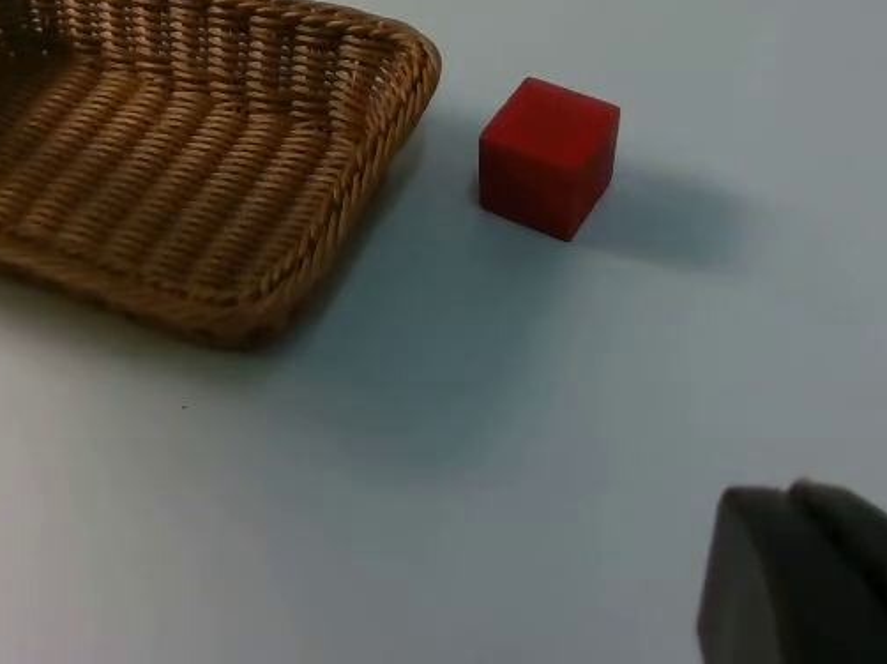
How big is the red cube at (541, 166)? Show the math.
Actual size ≈ 6.5 cm
Edge pixels: (521, 221), (570, 91)
Apparent size = √((570 - 521)² + (221 - 91)²) = 139 px
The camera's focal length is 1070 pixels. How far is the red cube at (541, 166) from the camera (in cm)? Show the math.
Depth = focal length · actual size / apparent size = 1070 · 6.5 / 139 = 50.0 cm
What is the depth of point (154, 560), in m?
0.42
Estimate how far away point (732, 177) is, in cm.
53.4
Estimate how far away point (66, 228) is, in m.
0.53
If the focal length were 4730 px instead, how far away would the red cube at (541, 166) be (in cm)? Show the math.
Depth = focal length · actual size / apparent size = 4730 · 6.5 / 139 = 221.2 cm
